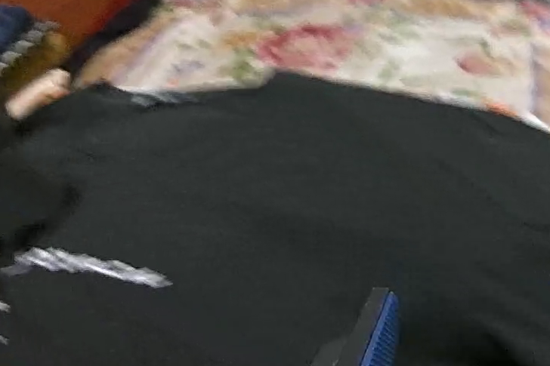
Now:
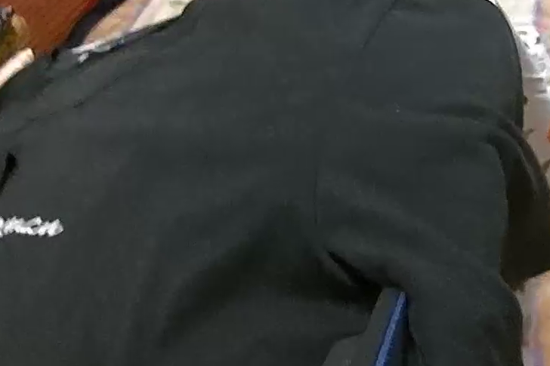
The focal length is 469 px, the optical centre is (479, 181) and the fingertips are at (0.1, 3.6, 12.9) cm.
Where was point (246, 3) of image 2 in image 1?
[310, 88]
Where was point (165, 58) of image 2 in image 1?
[235, 125]
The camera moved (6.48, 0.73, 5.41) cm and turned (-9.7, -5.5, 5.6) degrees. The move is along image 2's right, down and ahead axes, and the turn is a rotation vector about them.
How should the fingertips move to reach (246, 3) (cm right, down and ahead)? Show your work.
Same point in image 1: (310, 88)
Lens distortion: too large to triangulate
Depth ≈ 25.8 cm
Right of the camera ≈ -14.9 cm
Down from the camera ≈ -11.5 cm
Offset = (right, down, depth) − fingertips = (-14.9, -11.5, 25.8) − (0.1, 3.6, 12.9) = (-15.0, -15.1, 12.9) cm
Between the fingers? no
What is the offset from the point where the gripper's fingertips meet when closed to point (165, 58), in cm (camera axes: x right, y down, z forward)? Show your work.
Same point in image 1: (235, 125)
Lens distortion: too large to triangulate
Depth ≈ 23.5 cm
Right of the camera ≈ -19.5 cm
Down from the camera ≈ -7.7 cm
Offset = (right, down, depth) − fingertips = (-19.5, -7.7, 23.5) − (0.1, 3.6, 12.9) = (-19.6, -11.3, 10.6) cm
Between the fingers? no
